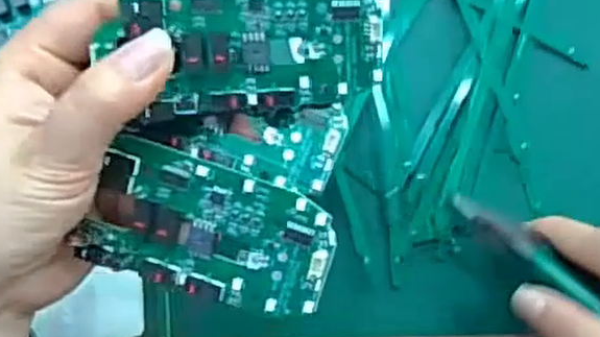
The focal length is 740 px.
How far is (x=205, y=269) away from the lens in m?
0.262

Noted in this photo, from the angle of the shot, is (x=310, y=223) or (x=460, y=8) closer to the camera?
(x=310, y=223)

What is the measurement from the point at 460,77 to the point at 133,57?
0.175 m

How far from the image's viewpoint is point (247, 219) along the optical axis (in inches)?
10.11

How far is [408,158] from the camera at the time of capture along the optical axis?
0.354m

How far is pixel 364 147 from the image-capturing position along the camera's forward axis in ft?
1.164

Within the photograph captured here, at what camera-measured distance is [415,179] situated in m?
0.349

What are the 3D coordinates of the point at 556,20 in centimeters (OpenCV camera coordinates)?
(12.8, -7.3, 36.9)

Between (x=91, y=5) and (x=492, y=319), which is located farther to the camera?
(x=492, y=319)

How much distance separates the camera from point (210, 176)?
26.0 centimetres

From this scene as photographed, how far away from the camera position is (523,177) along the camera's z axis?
1.172 ft

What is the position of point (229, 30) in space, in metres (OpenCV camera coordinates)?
(-0.024, -0.047, 0.263)

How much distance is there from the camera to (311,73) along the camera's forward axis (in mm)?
269

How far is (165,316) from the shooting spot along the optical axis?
1.130 ft

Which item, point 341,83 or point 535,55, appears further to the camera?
point 535,55

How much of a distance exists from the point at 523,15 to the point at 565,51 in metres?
0.028

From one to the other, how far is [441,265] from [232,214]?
0.444 ft

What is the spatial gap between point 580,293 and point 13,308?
0.219 meters

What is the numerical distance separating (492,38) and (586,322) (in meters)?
0.148

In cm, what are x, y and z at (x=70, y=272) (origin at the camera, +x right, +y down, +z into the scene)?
(-8.3, 3.8, 27.7)

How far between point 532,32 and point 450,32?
0.042 meters
